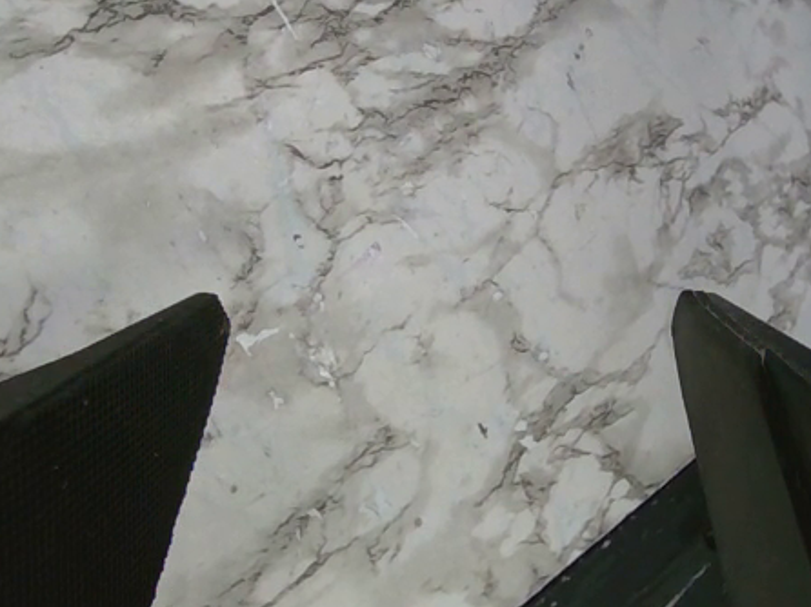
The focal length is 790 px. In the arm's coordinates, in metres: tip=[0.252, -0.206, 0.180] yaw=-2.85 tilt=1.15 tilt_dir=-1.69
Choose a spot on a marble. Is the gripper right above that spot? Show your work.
Marble: pixel (351, 44)
Going straight down, the gripper lands at: (132, 306)
Error right in the picture ≈ 0.088 m
Error up in the picture ≈ 0.115 m
Picture right, in the arm's axes = (cos(yaw), sin(yaw)) = (cos(-2.85), sin(-2.85)) = (-0.958, -0.287)
Picture up, in the arm's axes = (-sin(yaw), cos(yaw)) = (0.287, -0.958)
Move = error right * picture right + error up * picture up = 0.088 * (-0.958, -0.287) + 0.115 * (0.287, -0.958) = (-0.051, -0.135) m
New position = tip + move = (0.252, -0.206) + (-0.051, -0.135) = (0.201, -0.341) m
Distance to move = sqrt((-0.051)^2 + (-0.135)^2) = 0.144 m
Lined up (within 0.02 m)? 0.144 >= 0.02, so no
